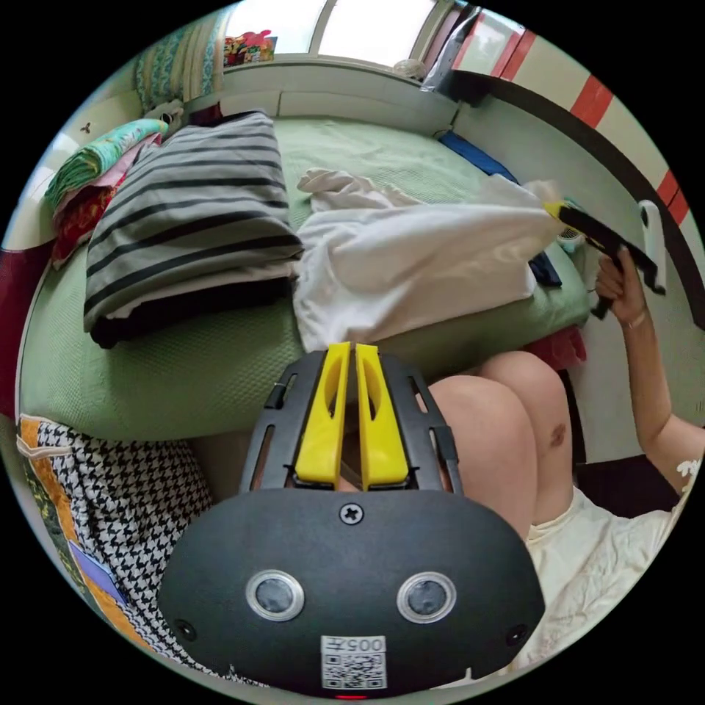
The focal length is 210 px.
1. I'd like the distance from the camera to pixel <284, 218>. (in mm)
227 millimeters
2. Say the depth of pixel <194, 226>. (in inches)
6.2 inches
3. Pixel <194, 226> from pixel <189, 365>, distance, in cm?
18.3 centimeters
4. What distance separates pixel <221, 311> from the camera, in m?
0.250 meters
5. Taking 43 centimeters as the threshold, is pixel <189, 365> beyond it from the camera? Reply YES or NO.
NO
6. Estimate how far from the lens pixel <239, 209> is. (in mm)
179 millimeters
